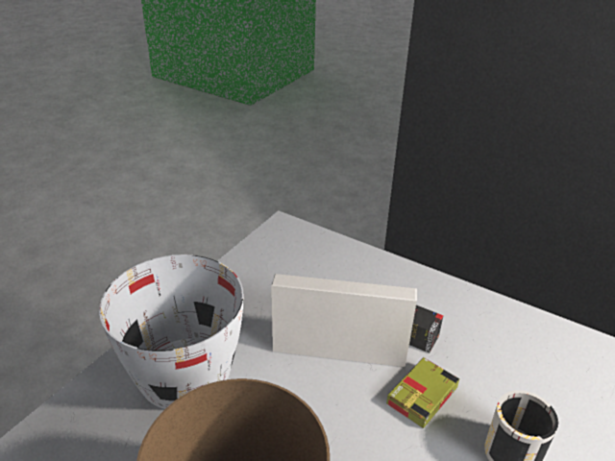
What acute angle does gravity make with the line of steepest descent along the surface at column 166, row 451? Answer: ~3°
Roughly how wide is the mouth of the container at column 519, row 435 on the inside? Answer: ~3 centimeters
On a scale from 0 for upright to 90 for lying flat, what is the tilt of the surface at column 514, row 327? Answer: ~90°
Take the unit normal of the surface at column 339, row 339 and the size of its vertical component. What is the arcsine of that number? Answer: ~0°
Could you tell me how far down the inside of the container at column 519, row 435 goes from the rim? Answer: ~4 centimeters
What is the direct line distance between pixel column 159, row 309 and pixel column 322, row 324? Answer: ~13 centimeters
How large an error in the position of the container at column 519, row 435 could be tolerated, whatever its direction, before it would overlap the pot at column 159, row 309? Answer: ~19 centimeters
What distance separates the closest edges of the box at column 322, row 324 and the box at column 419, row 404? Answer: ~1 centimeter
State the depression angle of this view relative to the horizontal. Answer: ~36°
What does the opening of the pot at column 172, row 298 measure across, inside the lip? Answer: ~10 centimeters
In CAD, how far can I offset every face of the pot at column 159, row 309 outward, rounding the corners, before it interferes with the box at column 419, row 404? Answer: ~12 centimeters
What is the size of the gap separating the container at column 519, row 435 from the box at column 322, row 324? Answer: ~8 centimeters
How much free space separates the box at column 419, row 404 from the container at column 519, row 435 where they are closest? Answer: ~4 centimeters
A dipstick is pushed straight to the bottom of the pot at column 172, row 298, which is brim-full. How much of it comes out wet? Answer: ~8 centimeters
